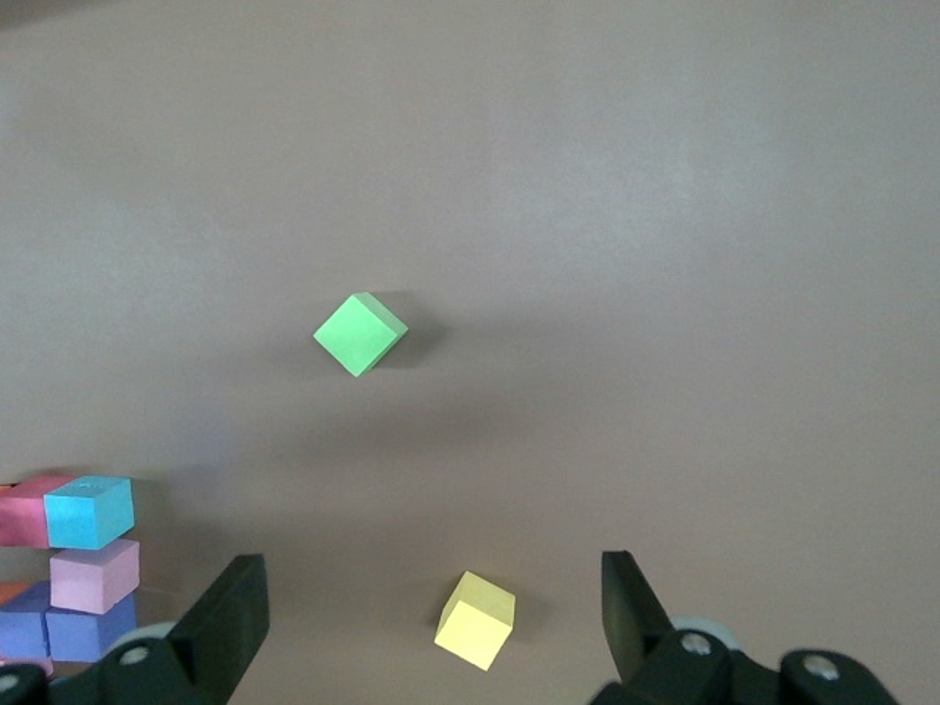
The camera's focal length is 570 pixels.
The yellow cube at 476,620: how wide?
2.9 in
